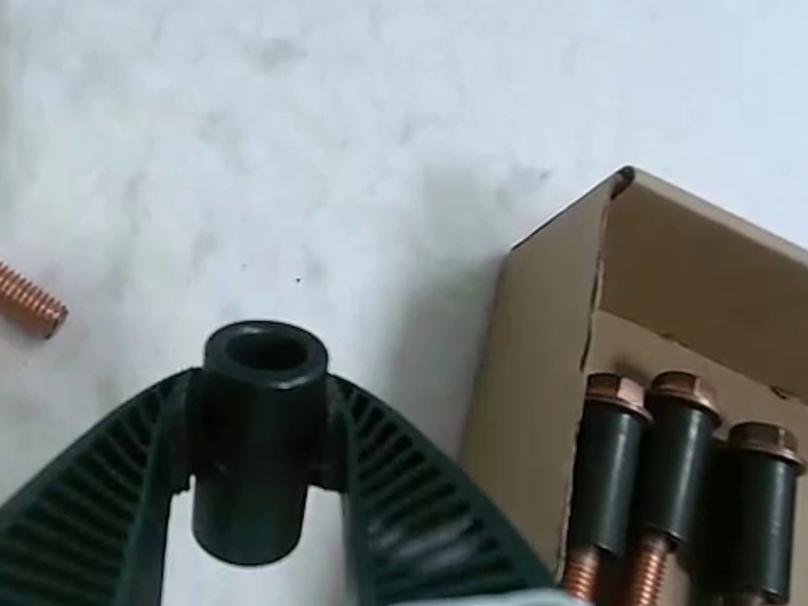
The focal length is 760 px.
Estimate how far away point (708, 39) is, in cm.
30.0
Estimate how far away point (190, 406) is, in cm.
12.6
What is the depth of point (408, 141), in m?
0.23
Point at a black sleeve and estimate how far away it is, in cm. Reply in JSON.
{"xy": [257, 437], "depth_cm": 12.1}
